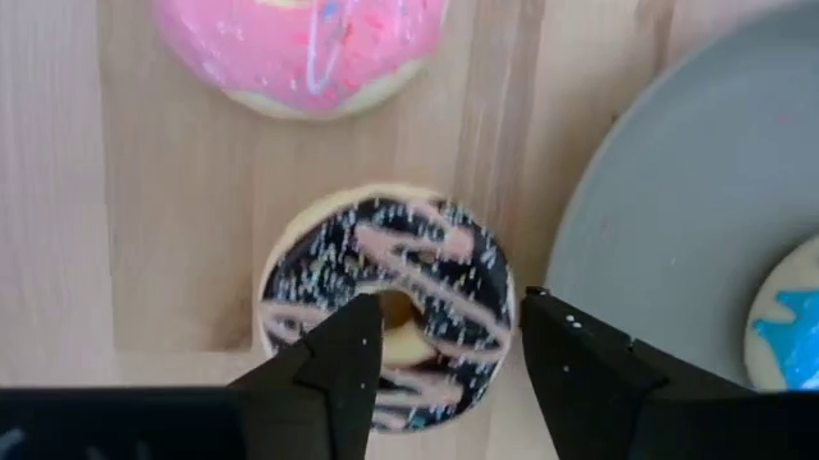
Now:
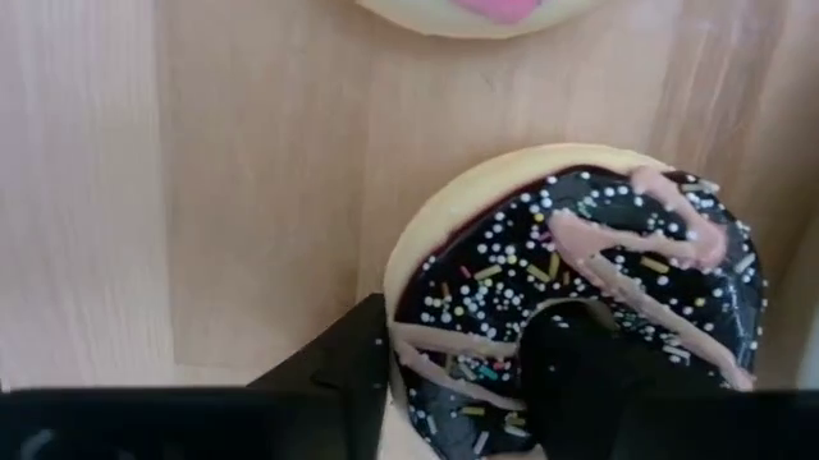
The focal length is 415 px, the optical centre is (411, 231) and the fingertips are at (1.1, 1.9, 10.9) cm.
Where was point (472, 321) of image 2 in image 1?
[309, 298]
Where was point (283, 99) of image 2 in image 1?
[192, 158]
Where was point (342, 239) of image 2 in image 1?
[239, 255]
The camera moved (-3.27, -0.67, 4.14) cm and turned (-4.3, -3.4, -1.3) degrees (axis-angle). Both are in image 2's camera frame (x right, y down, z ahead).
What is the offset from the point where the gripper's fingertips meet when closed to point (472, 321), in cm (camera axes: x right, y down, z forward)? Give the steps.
In image 1: (309, 298)
Lens distortion: small
Corrected for the turn = (309, 298) rotated by (4.3, 3.4, 1.3) degrees = (334, 264)
Shift in x = 334 − 472 = -138 px
Pixels from centre = 334 − 411 = -77 px
Depth = (focal length × move right − pixels from centre × move ahead) / shift = (415 × (-3.27) − (-77) × 4.14) / (-138) = (-1357.05 − (-318.78)) / (-138) = -1038.27 / (-138) = 7.5 cm
Right of the camera = (x − centre x) × depth / focal length = (472 − 411) × 7.5 / 415 = 1.1 cm
Down from the camera = (y − centre y) × depth / focal length = (321 − 231) × 7.5 / 415 = 1.6 cm
Offset = (right, down, depth) − fingertips = (1.1, 1.6, 7.5) − (1.1, 1.9, 10.9) = (0.0, -0.3, -3.4) cm
Between the fingers? maybe
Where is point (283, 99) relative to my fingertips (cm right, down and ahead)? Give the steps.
In image 1: (192, 158)
Lens distortion: small
Corrected for the turn = (192, 158) rotated by (4.3, 3.4, 1.3) degrees = (221, 123)
Shift in x = 221 − 283 = -62 px
Pixels from centre = 221 − 411 = -190 px
Depth = (focal length × move right − pixels from centre × move ahead) / shift = (415 × (-3.27) − (-190) × 4.14) / (-62) = (-1357.05 − (-786.6)) / (-62) = -570.45 / (-62) = 9.2 cm
Right of the camera = (x − centre x) × depth / focal length = (283 − 411) × 9.2 / 415 = -2.8 cm
Down from the camera = (y − centre y) × depth / focal length = (99 − 231) × 9.2 / 415 = -2.9 cm
Offset = (right, down, depth) − fingertips = (-2.8, -2.9, 9.2) − (1.1, 1.9, 10.9) = (-3.9, -4.8, -1.7) cm
Between the fingers? no
